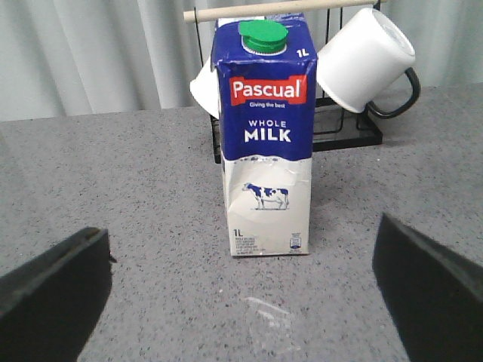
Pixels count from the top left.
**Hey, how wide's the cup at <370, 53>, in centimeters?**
About 12 cm across.

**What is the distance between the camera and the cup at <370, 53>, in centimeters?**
Somewhere near 39 cm.

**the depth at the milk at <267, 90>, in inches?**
10 in.

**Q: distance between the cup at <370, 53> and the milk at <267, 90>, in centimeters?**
Roughly 19 cm in a straight line.

